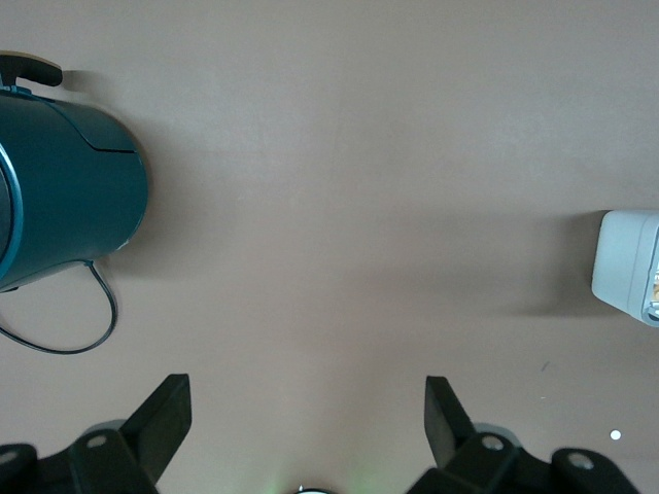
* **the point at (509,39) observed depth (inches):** 22
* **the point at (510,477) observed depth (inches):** 4
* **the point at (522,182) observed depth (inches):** 24
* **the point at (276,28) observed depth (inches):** 22
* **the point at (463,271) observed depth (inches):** 25
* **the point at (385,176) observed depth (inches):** 24
